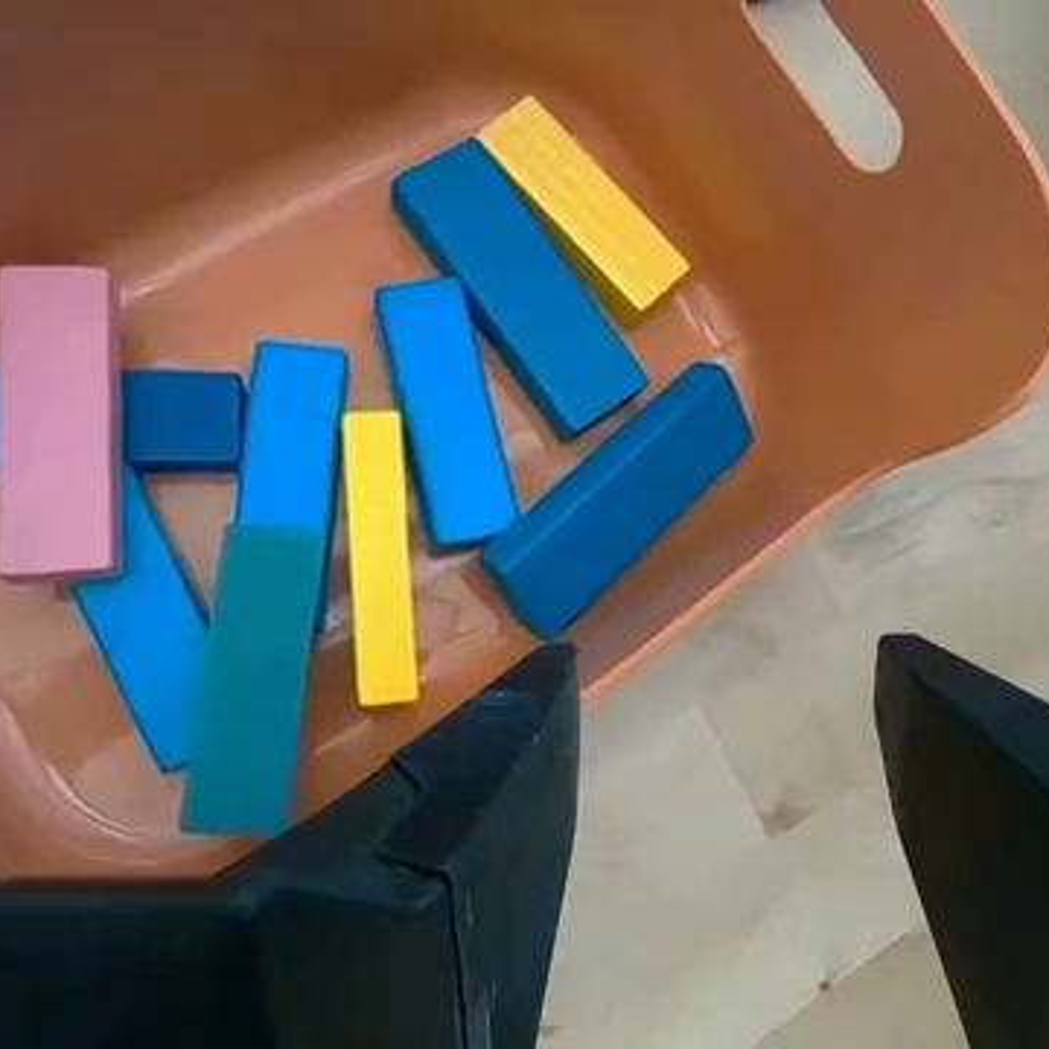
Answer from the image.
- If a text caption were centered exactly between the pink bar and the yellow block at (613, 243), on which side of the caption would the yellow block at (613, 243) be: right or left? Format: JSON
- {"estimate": "right"}
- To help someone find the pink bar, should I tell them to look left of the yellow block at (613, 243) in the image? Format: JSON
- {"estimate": "yes"}
